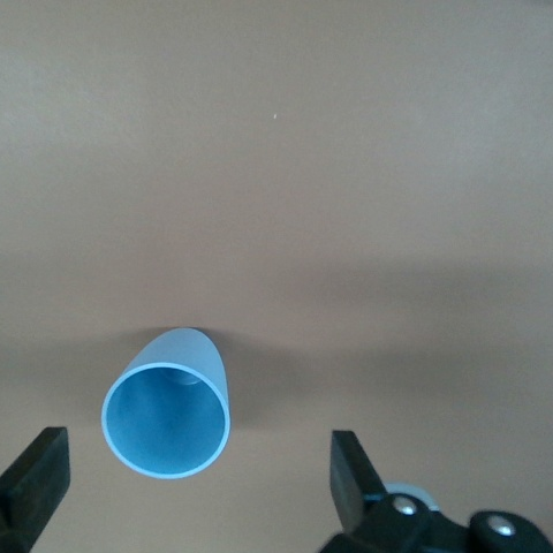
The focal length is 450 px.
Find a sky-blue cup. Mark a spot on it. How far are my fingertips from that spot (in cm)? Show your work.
Where the fingertips would meet: at (203, 440), depth ≈ 16.4 cm
Sky-blue cup: at (165, 409), depth ≈ 34.2 cm
Forward = object depth − fingertip depth = 34.2 − 16.4 = 17.8 cm
Right of the fingertips ≈ -4.1 cm
Down from the fingertips ≈ 4.1 cm
Distance = √(forward² + right² + down²) = √(17.8² + (-4.1)² + 4.1²) = 18.7 cm
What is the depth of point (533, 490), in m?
0.40
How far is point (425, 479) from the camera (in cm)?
39.6
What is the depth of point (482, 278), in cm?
35.4
